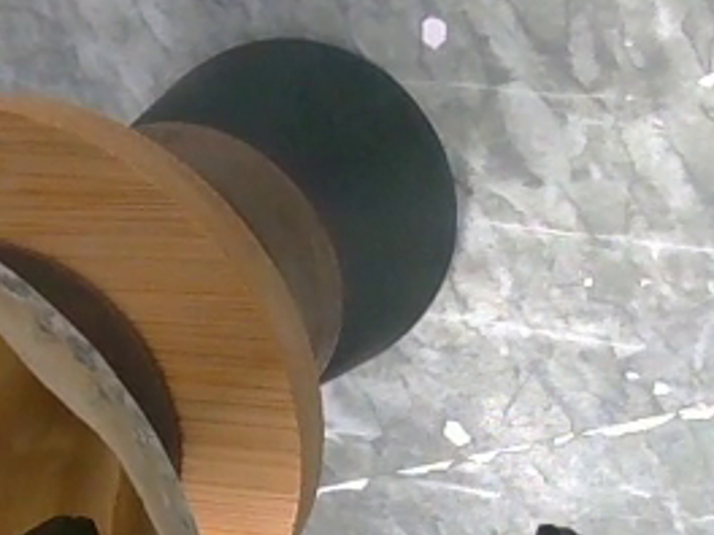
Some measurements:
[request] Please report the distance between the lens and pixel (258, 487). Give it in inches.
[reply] About 6.4 in
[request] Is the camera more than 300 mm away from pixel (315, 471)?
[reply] No
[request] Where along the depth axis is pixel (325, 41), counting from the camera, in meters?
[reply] About 0.287 m
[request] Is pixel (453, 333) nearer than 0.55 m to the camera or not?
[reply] Yes
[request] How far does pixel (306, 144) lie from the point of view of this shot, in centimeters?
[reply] About 26.9 cm
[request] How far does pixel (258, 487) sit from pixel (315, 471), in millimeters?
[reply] About 10 mm
